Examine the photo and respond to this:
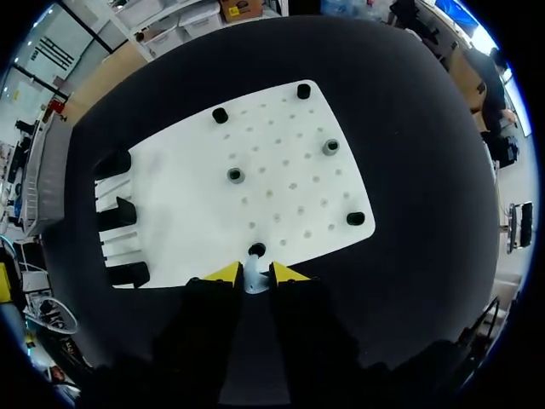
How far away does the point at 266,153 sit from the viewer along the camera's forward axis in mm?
144

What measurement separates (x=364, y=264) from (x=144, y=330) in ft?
0.859

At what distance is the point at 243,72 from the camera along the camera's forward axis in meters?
0.165

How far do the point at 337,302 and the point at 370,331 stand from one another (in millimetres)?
61

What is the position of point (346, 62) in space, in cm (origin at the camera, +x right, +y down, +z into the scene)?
(10.2, -16.5, 15.4)

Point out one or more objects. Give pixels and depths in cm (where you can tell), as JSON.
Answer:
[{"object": "small pale earbud", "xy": [253, 278]}, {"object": "black peg", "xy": [256, 250], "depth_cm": 12.9}]

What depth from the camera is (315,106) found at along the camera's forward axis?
0.144 metres

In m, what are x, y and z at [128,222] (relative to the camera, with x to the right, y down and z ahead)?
(-0.127, 0.023, 0.136)

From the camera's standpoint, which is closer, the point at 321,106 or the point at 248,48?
the point at 321,106

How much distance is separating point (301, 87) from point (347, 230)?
12.8cm

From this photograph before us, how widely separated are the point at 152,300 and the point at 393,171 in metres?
0.280

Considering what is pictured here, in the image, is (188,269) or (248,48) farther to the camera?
(248,48)

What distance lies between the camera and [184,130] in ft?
0.513

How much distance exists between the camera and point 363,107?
0.145 meters

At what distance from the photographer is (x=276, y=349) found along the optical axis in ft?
0.425

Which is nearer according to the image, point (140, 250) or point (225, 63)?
point (140, 250)

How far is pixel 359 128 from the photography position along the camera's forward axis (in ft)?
0.472

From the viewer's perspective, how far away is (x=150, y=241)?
14.8cm
